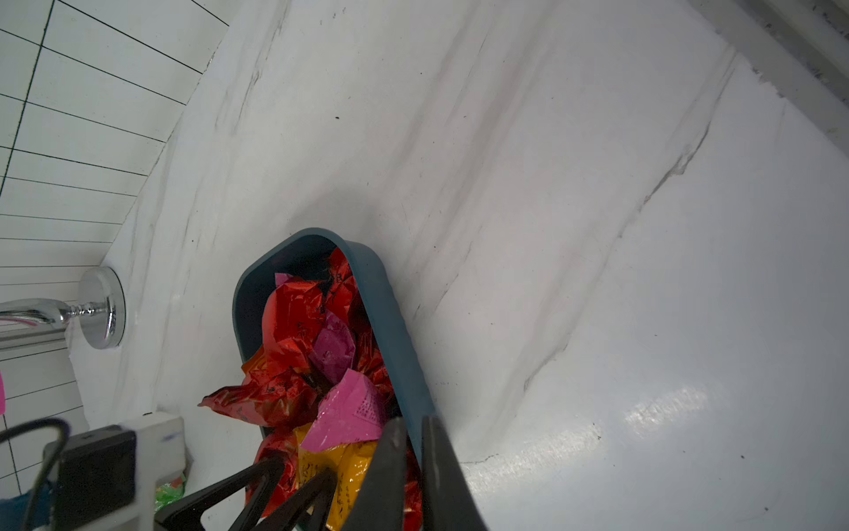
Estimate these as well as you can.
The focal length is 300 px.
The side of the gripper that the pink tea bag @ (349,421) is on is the left.
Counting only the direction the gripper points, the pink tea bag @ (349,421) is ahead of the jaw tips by 0.072 m.
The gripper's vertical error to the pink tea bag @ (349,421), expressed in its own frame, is 0.088 m down.
